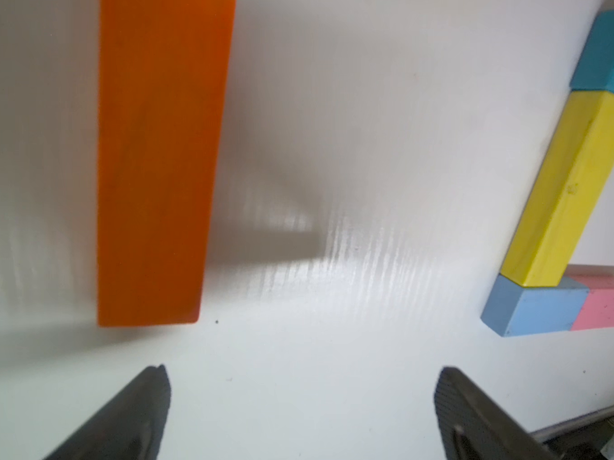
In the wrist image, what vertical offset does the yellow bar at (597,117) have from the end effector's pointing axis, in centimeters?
6.3 up

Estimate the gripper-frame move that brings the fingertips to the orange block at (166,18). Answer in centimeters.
3.2 left, 9.4 up, 2.1 forward

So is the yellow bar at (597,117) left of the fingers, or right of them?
right

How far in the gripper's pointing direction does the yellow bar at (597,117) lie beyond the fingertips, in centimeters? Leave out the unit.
7.2

